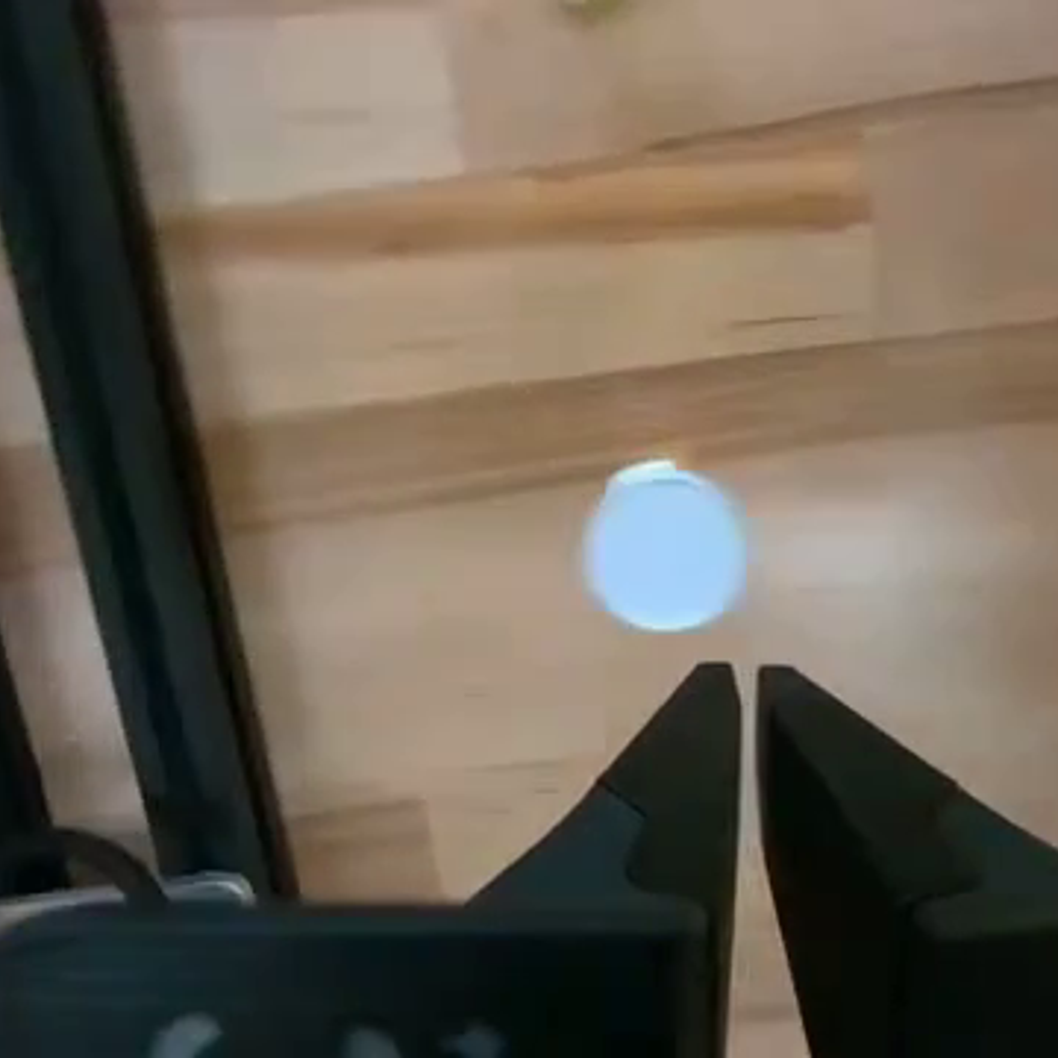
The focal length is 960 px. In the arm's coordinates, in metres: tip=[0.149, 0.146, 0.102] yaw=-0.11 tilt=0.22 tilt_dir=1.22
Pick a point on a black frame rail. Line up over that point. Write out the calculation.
Black frame rail: pixel (63, 442)
Where the gripper would land: (683, 558)
Gap right in the image ≈ -0.124 m
Gap up in the image ≈ 0.028 m
Image right, in the arm's axes = (cos(yaw), sin(yaw)) = (cos(-0.11), sin(-0.11)) = (0.994, -0.110)
Image up, in the arm's axes = (-sin(yaw), cos(yaw)) = (0.110, 0.994)
Move = gap right × image right + gap up × image up = -0.124 × (0.994, -0.110) + 0.028 × (0.110, 0.994) = (-0.120, 0.041) m
New position = tip + move = (0.149, 0.146) + (-0.120, 0.041) = (0.029, 0.187) m
Distance to move = √((-0.120)² + 0.041²) = 0.127 m
Lined up to begin with (within 0.02 m)? 0.127 ≥ 0.02, so no
